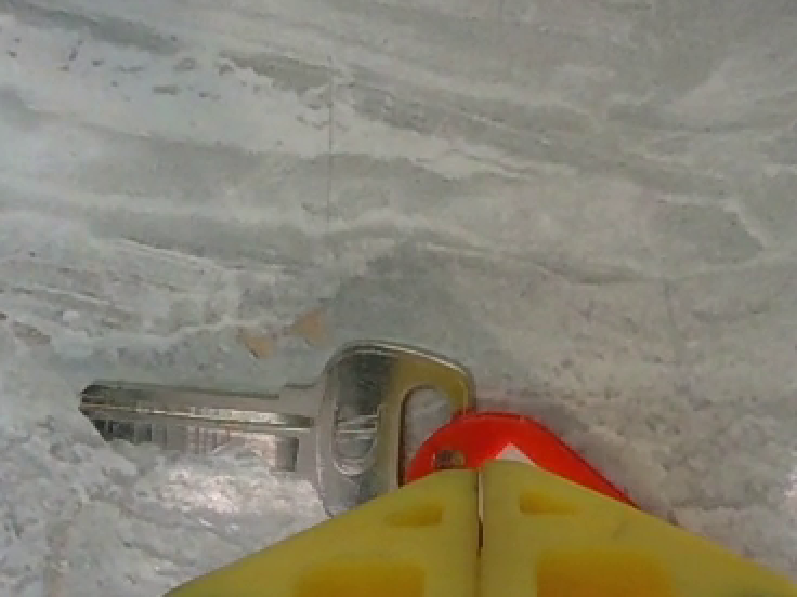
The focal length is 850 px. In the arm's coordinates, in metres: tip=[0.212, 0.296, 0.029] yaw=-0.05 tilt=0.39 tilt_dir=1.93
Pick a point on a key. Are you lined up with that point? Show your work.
Key: pixel (284, 418)
Spot straight below the gripper: (492, 476)
Error right in the picture ≈ -0.027 m
Error up in the picture ≈ 0.006 m
Picture right, in the arm's axes = (cos(yaw), sin(yaw)) = (cos(-0.05), sin(-0.05)) = (0.999, -0.050)
Picture up, in the arm's axes = (-sin(yaw), cos(yaw)) = (0.050, 0.999)
Move = error right · picture right + error up · picture up = -0.027 · (0.999, -0.050) + 0.006 · (0.050, 0.999) = (-0.027, 0.007) m
New position = tip + move = (0.212, 0.296) + (-0.027, 0.007) = (0.185, 0.303) m
Distance to move = √((-0.027)² + 0.007²) = 0.028 m
Lined up (within 0.02 m)? 0.028 ≥ 0.02, so no
